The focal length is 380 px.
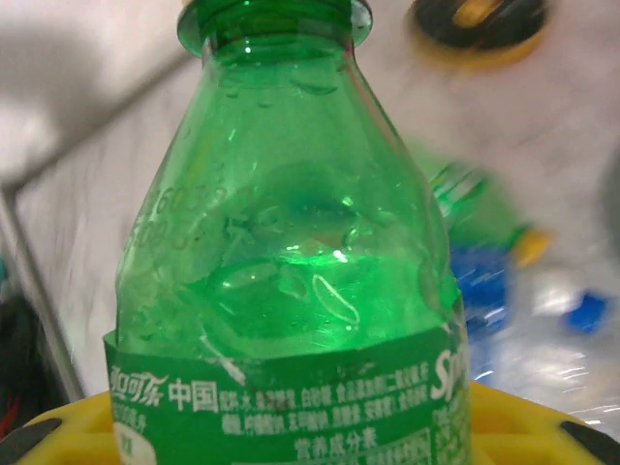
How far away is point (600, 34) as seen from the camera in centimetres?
39.4

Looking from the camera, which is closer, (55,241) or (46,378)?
(46,378)

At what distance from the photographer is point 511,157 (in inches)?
14.17

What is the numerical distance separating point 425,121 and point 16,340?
0.47 metres

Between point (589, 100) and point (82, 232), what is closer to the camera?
point (589, 100)

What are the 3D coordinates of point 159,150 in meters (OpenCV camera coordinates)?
(-0.195, -0.110, 0.491)

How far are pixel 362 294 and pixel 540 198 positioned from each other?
1.115 feet

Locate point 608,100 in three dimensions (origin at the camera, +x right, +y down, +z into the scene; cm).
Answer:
(28.5, -12.9, 35.9)

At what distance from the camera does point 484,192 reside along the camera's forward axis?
0.29 meters

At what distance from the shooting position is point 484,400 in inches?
2.78

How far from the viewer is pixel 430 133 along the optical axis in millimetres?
395

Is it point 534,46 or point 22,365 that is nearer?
point 22,365

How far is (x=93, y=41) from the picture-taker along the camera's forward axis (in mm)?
518

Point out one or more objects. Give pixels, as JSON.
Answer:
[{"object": "green bottle", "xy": [291, 280]}]

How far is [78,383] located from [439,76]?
498 mm

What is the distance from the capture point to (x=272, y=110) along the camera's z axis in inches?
3.04

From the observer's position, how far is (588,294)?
0.858ft

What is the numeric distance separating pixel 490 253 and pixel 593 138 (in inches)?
7.24
